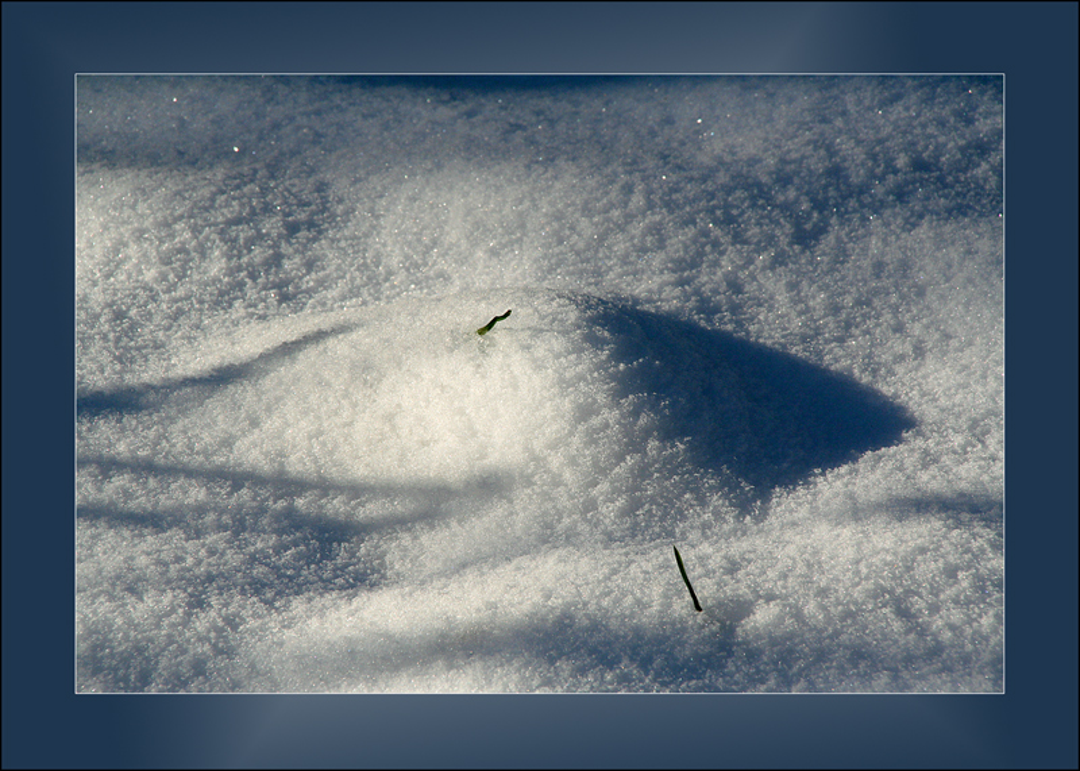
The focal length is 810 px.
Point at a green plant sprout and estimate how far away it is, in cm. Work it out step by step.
Position in the image: (686, 579)
Edges: (674, 546), (699, 612)
Span in the image = √((699 - 674)² + (612 - 546)²) = 71 px
Physical span ≈ 2.6 cm
Distance from the camera = focal length × physical span / span in the image = 810 × 2.6 / 71 = 29.7 cm
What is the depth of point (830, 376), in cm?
36.9
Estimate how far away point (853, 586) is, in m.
0.308
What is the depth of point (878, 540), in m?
0.321
